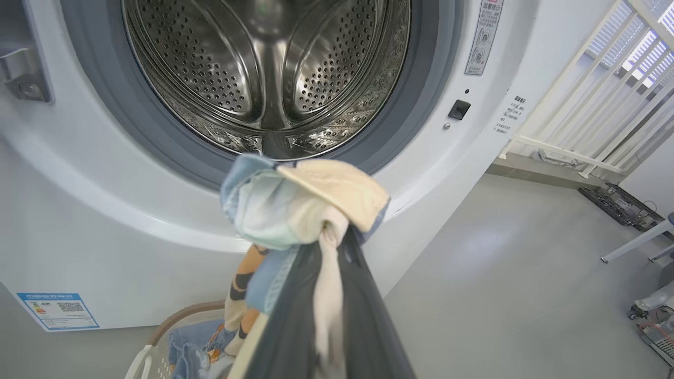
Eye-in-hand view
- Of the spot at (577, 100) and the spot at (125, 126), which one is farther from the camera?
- It's the spot at (577, 100).
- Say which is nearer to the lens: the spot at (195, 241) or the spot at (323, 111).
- The spot at (195, 241), by the look of it.
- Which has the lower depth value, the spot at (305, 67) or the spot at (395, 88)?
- The spot at (395, 88) sits closer.
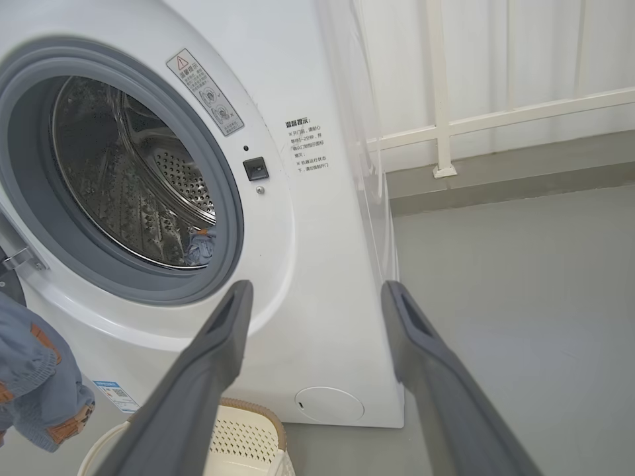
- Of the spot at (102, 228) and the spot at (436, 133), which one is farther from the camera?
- It's the spot at (436, 133).
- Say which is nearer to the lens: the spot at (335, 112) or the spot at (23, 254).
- The spot at (335, 112), by the look of it.
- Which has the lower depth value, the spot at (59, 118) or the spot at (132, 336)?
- The spot at (59, 118) sits closer.
